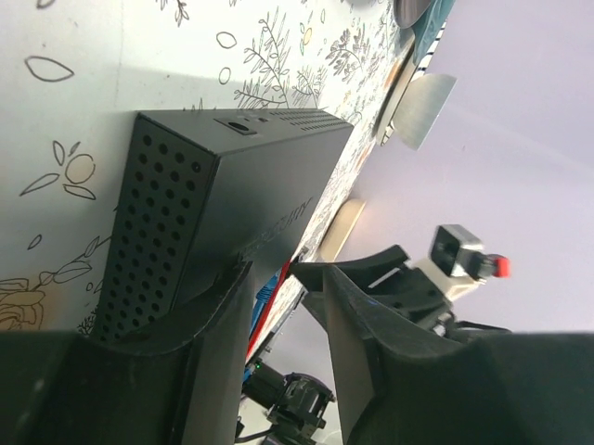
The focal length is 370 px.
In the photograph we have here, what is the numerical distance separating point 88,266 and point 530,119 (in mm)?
728

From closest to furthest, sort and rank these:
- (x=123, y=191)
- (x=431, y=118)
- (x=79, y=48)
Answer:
(x=79, y=48) → (x=123, y=191) → (x=431, y=118)

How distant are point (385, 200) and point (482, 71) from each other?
0.281 meters

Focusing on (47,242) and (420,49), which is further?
(420,49)

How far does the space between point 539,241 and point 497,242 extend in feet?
0.224

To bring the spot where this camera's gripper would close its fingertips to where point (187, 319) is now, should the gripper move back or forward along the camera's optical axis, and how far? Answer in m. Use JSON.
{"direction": "back", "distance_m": 0.064}

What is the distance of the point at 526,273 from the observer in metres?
0.682

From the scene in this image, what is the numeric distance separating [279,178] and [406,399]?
0.102 m

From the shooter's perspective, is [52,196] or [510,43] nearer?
[52,196]

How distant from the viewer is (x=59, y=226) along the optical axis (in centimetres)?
8.3

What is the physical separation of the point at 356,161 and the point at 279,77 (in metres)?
0.433

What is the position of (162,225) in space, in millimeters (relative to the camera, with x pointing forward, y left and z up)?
(98, 34, 0)

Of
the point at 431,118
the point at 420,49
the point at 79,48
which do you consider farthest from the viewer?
the point at 431,118

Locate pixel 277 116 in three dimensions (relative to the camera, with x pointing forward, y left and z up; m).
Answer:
(0.150, 0.005, 0.045)

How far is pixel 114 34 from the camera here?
7.1 centimetres

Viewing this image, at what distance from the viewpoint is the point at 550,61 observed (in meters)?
0.587

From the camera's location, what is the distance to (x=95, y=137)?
0.262 feet

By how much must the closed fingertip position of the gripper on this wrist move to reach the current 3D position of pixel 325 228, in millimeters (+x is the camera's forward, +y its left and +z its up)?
(494, -64, 14)

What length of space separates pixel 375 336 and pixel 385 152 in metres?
0.682

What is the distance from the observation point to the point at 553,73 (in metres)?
0.590

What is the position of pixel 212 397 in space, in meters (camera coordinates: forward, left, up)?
(0.073, 0.016, -0.034)

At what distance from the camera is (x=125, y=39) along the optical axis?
0.245ft

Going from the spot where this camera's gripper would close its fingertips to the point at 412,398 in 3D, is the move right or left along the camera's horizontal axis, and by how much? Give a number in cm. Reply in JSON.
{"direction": "right", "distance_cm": 1.8}

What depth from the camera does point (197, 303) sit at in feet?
0.316

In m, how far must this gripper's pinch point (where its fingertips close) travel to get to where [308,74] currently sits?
0.100

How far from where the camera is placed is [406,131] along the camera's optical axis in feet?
1.778
